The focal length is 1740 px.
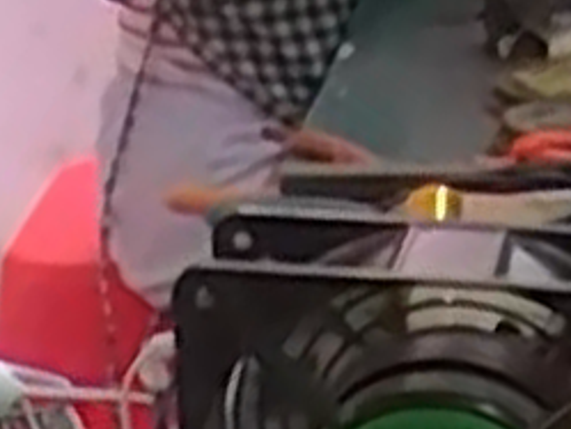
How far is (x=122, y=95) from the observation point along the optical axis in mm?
1384

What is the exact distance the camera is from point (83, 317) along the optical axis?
144.2 cm

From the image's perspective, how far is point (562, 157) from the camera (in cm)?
69.3

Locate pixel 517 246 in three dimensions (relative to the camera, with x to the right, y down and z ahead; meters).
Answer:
(0.054, 0.008, 0.403)

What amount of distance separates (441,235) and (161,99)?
0.974m

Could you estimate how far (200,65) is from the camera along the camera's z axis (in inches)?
53.02

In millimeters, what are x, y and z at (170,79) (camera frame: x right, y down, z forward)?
(-88, -105, 1361)

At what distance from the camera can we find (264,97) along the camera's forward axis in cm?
132.8

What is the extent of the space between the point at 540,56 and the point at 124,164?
0.470 meters

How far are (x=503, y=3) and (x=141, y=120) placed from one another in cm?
43.5

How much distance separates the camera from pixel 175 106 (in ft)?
4.432

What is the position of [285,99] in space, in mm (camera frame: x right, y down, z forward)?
(0, -87, 1325)

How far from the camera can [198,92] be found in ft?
4.409

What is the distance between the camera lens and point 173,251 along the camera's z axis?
1303 mm

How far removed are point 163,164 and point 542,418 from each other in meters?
0.956

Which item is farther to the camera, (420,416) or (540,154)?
(540,154)

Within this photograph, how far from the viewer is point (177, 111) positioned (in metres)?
1.346

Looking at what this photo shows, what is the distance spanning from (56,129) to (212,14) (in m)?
0.661

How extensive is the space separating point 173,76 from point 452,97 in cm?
46.1
